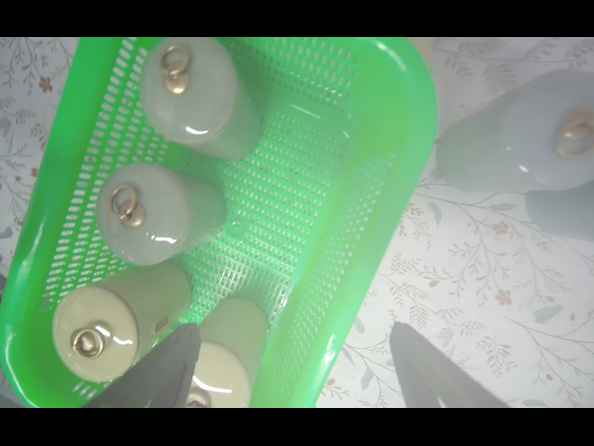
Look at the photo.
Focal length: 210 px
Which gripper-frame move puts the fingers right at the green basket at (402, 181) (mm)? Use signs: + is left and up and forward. -77, 43, 85
